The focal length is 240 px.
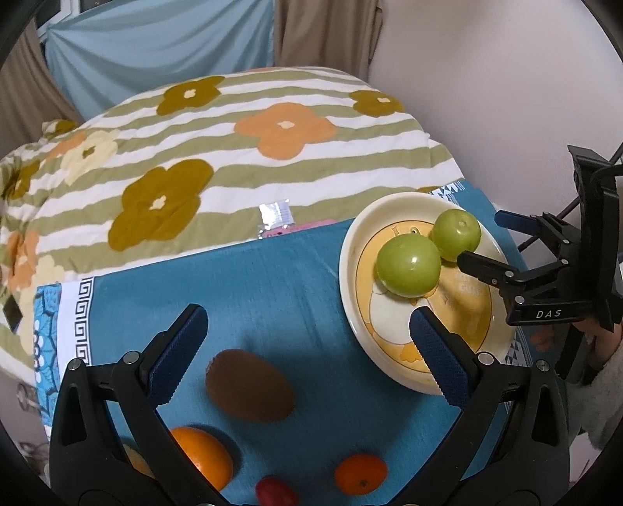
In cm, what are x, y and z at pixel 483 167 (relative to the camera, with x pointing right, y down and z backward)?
(63.1, -25.9, -68.0)

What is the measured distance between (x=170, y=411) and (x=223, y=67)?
1.44m

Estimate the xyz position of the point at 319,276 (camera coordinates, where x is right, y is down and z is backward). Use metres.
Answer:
(0.009, 0.035, -0.215)

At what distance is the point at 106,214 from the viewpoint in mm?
443

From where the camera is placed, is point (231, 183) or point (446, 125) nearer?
point (231, 183)

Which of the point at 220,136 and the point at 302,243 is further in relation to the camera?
the point at 220,136

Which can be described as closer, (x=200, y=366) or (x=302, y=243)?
(x=200, y=366)

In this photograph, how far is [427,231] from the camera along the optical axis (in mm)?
245

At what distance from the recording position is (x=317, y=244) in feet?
0.78

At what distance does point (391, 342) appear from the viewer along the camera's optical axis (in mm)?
179

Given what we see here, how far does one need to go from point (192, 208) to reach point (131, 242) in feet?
0.53

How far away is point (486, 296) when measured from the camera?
0.20 metres

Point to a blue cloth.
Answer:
(273, 280)

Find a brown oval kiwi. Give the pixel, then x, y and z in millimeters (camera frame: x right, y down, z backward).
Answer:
[249,385], at (-39, 96, -131)

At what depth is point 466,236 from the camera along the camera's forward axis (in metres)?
0.19

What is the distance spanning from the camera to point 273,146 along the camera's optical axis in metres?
0.59

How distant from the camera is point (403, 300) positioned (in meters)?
0.20

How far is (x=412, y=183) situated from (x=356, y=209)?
18.5 cm

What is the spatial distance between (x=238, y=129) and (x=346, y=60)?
0.93 m
